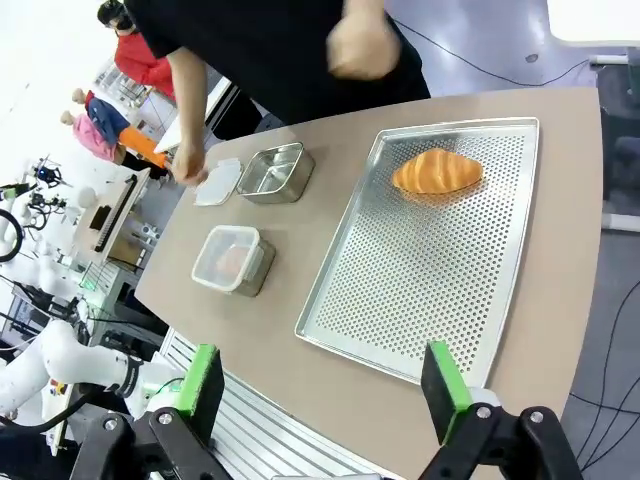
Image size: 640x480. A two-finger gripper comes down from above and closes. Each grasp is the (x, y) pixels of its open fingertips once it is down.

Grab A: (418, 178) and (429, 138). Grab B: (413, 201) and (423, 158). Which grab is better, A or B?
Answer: B

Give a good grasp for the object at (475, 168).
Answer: [[447, 199], [455, 150]]

